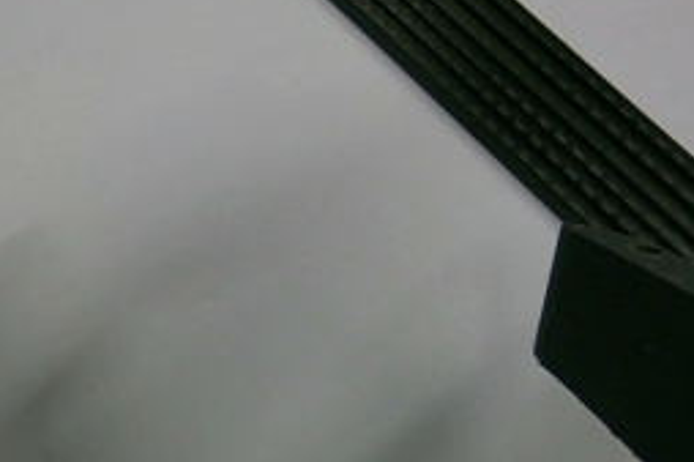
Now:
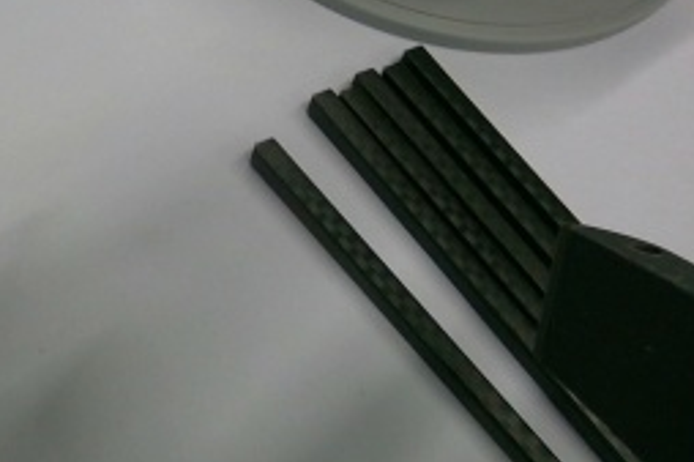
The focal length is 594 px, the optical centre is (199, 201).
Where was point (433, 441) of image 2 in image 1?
[353, 114]
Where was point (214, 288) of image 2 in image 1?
[177, 18]
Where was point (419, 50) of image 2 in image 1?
out of view
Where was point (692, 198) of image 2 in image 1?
out of view
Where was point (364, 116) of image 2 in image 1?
out of view
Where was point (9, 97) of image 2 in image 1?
out of view
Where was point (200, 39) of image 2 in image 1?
out of view
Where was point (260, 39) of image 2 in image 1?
out of view
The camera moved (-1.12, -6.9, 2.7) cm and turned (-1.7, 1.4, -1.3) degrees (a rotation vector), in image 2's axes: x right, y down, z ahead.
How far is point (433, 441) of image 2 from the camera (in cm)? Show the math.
In image 1: (353, 114)
Lens distortion: small
Corrected for the turn = (353, 114) rotated by (1.7, -1.4, 1.3) degrees = (340, 100)
Shift in y = 100 - 441 = -341 px
Pixels from centre = 100 - 201 = -101 px
Depth = (focal length · move down - pixels from centre · move ahead) / shift = (594 · (-6.9) - (-101) · 2.7) / (-341) = (-4098.6 - (-272.7)) / (-341) = -3825.9 / (-341) = 11.2 cm
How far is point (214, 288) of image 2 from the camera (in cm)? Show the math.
In image 1: (177, 18)
Lens distortion: small
Corrected for the turn = (177, 18) rotated by (1.7, -1.4, 1.3) degrees = (167, -2)
Shift in y = -2 - 288 = -290 px
Pixels from centre = -2 - 201 = -203 px
Depth = (focal length · move down - pixels from centre · move ahead) / shift = (594 · (-6.9) - (-203) · 2.7) / (-290) = (-4098.6 - (-548.1)) / (-290) = -3550.5 / (-290) = 12.2 cm
